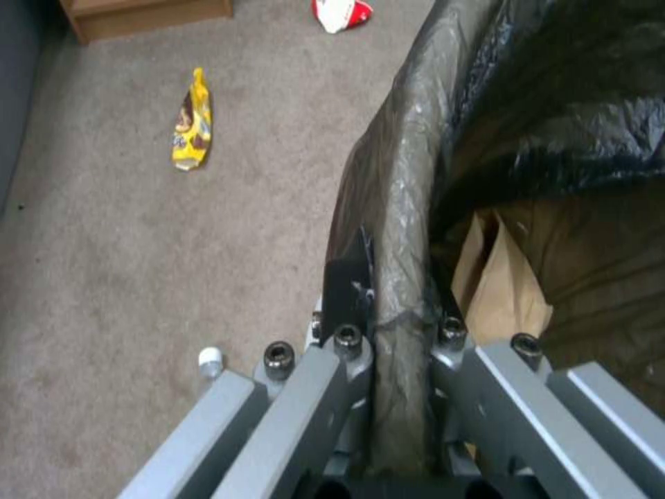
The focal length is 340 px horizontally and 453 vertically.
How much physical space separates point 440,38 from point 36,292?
27.81 inches

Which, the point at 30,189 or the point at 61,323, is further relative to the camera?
the point at 30,189

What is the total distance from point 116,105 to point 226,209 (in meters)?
0.387

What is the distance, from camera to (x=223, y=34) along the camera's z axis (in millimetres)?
903

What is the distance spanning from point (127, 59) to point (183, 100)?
0.726 ft

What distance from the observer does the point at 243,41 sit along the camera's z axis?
34.80 inches

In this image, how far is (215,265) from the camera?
0.587 metres

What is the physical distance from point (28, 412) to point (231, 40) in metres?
0.736

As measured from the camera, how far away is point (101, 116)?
763mm

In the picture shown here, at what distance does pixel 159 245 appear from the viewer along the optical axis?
606 mm

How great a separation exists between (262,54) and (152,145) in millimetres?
323

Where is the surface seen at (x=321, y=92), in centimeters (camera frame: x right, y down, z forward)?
(-2.2, -28.0, 78.0)

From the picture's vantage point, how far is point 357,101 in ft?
2.495

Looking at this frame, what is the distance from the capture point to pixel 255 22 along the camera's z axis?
0.923 metres

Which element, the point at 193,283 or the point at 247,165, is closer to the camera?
the point at 193,283

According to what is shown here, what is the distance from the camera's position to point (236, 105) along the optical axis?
77.0cm

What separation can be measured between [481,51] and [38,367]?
2.174 ft

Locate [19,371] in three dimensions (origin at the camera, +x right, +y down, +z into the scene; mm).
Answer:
(-472, 132, 512)

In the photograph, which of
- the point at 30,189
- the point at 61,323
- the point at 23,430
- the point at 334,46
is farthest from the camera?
the point at 334,46

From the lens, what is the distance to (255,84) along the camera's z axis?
2.632ft

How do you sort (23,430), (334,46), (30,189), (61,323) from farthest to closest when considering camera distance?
(334,46), (30,189), (61,323), (23,430)

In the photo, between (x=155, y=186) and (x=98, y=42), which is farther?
(x=98, y=42)

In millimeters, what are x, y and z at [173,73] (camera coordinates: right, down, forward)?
(-388, -335, 832)
